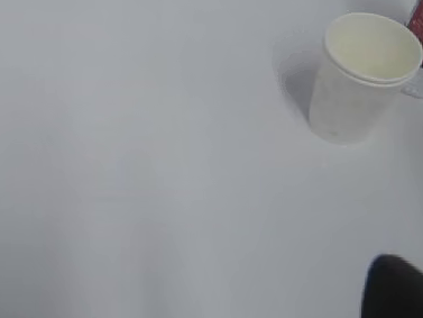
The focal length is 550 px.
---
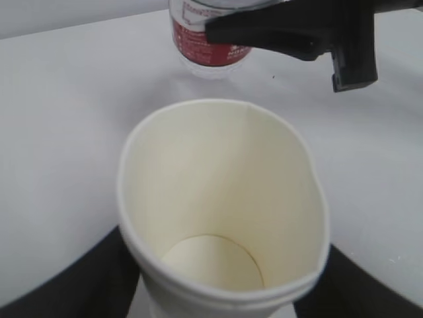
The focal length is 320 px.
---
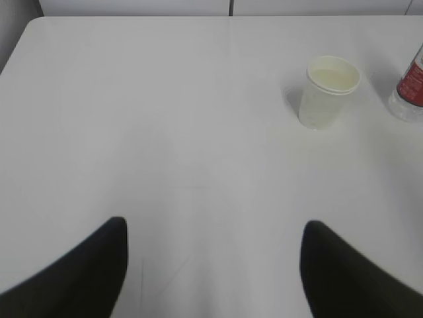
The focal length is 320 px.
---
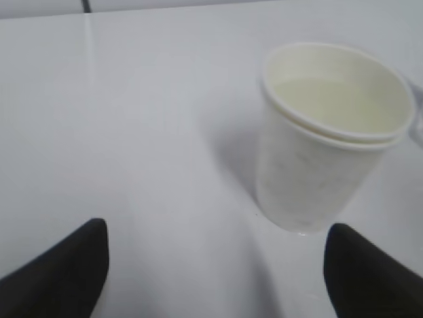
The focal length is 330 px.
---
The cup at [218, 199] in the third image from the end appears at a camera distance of 15 centimetres.
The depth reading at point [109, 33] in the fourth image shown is 35 centimetres.
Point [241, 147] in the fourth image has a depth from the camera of 24 centimetres.
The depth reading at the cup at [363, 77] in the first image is 39 centimetres.
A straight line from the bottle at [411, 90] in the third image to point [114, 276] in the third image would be 47 centimetres long.
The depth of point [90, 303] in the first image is 35 centimetres.
